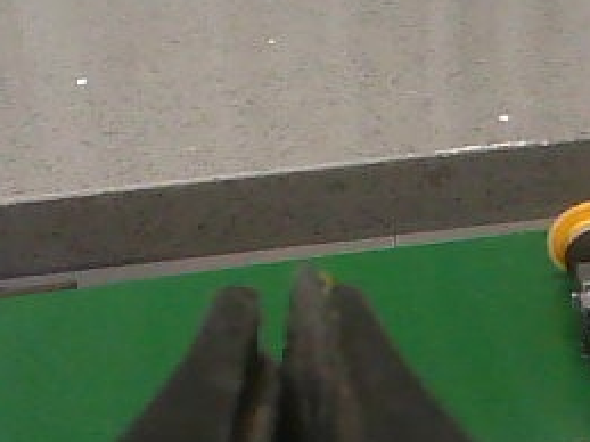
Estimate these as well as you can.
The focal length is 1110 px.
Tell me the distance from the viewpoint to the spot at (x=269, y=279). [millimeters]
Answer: 505 mm
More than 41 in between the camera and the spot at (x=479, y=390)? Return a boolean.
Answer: false
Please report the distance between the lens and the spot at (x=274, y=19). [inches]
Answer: 30.2 in
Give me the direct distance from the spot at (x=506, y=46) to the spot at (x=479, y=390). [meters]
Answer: 0.309 m
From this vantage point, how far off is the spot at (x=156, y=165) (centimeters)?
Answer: 56.9 cm
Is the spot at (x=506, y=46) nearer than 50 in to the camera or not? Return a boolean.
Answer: true
